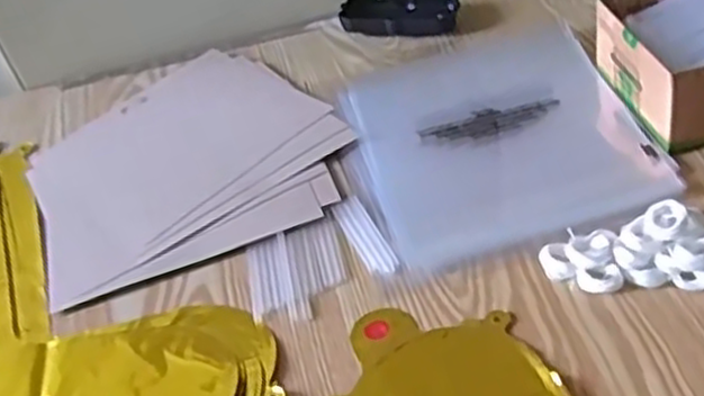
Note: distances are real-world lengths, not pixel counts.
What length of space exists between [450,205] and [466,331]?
0.122m

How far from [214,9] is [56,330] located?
0.351m

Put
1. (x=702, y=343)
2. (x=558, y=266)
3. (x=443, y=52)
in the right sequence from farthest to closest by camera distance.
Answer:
(x=443, y=52) → (x=558, y=266) → (x=702, y=343)

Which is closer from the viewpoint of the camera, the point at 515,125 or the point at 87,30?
the point at 515,125

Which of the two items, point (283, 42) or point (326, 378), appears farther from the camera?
point (283, 42)

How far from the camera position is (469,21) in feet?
2.549

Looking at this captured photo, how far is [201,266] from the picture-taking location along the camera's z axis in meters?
0.592

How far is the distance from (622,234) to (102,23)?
1.682 ft

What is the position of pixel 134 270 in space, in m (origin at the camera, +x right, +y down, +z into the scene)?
(-0.154, 0.051, 0.605)

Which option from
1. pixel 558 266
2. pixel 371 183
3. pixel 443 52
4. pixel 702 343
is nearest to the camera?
pixel 702 343

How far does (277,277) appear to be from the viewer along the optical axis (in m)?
0.567

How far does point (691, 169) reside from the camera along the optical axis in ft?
1.874

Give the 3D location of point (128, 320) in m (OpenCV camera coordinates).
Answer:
(-0.147, 0.081, 0.567)

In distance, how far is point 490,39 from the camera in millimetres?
743

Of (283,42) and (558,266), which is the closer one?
(558,266)

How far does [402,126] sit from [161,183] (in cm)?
19.7

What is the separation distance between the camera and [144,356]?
1.760 feet

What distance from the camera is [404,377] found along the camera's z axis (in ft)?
1.596

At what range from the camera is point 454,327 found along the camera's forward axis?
0.505 m

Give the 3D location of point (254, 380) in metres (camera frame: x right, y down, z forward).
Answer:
(-0.058, 0.110, 0.507)

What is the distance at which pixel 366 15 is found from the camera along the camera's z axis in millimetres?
773

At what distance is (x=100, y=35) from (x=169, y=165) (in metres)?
0.178

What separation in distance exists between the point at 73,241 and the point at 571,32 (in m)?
0.447
